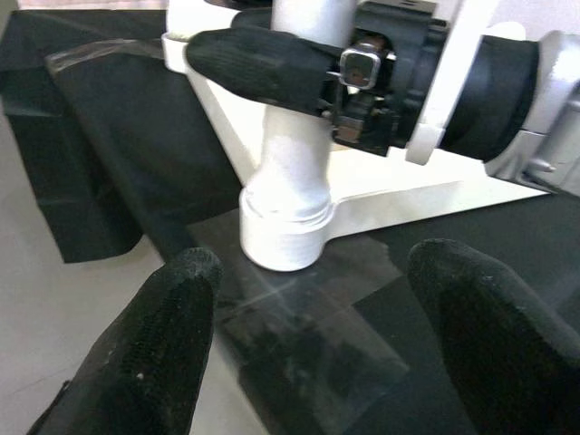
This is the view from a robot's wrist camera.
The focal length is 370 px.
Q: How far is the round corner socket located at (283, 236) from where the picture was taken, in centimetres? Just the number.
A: 20.0
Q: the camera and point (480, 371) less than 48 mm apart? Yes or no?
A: no
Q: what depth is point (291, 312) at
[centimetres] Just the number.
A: 20.1
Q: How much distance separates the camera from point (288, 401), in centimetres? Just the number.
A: 16.7
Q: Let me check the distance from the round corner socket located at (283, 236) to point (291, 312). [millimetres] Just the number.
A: 42
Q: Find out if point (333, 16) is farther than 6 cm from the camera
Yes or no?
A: yes
